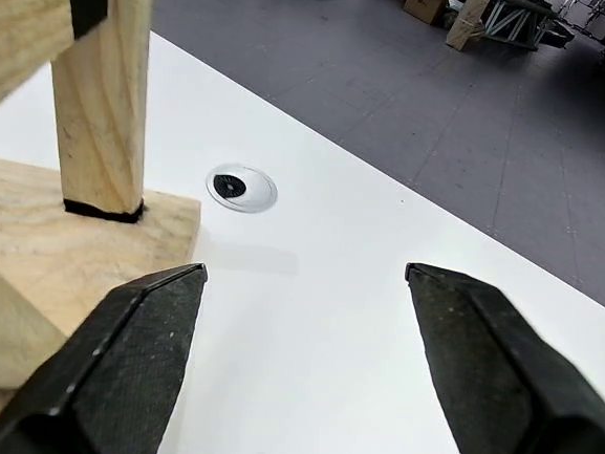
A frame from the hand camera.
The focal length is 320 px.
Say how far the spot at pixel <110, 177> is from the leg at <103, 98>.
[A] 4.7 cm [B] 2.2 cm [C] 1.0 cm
[A]
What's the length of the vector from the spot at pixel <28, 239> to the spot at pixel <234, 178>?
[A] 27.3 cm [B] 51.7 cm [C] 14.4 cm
[C]
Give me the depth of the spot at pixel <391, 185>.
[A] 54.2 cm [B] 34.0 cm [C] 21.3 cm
[B]
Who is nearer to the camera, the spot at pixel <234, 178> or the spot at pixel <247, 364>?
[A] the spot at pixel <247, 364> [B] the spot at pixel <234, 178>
[A]
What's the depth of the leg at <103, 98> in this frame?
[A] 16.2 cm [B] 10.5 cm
[A]
